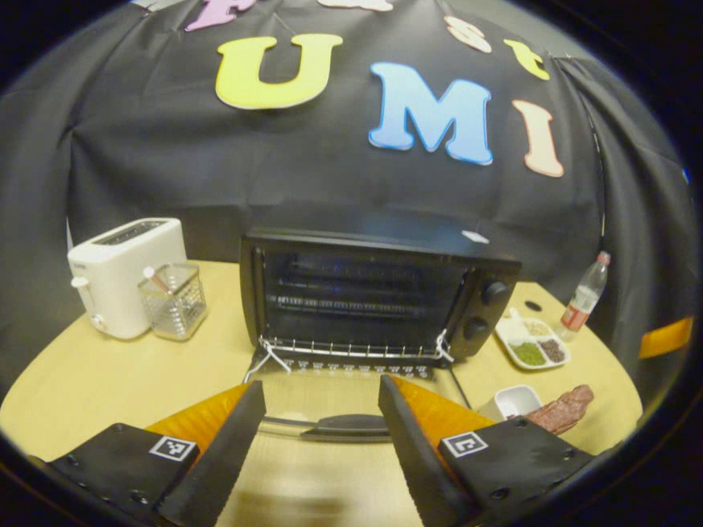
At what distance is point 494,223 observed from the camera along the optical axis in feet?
2.16

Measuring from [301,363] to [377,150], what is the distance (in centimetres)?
54.0

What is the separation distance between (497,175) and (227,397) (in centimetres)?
76.8

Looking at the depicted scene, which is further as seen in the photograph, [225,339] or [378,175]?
[378,175]

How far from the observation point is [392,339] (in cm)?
36.5

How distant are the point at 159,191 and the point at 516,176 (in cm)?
98.4

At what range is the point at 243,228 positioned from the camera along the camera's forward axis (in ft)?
1.95

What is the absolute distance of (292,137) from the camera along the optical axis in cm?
52.4

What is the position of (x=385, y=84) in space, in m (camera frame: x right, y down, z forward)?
(0.105, -0.505, 0.493)

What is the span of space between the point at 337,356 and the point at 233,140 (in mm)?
568

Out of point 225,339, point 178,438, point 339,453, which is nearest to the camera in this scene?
point 178,438

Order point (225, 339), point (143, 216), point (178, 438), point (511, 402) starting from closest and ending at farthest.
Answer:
1. point (178, 438)
2. point (511, 402)
3. point (225, 339)
4. point (143, 216)

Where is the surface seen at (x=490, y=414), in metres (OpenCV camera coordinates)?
(0.183, 0.209, 0.234)

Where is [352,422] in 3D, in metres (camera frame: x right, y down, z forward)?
(0.007, 0.192, 0.228)

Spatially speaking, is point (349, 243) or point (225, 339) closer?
point (349, 243)

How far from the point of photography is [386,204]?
62.2 centimetres

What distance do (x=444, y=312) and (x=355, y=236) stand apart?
0.577 feet

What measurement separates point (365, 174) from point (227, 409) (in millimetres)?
597

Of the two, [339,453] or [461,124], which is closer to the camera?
[339,453]

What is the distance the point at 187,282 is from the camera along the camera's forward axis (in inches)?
13.12

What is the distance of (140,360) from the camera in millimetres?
265

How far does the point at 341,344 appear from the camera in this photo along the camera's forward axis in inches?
13.94

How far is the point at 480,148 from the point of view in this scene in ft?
1.88
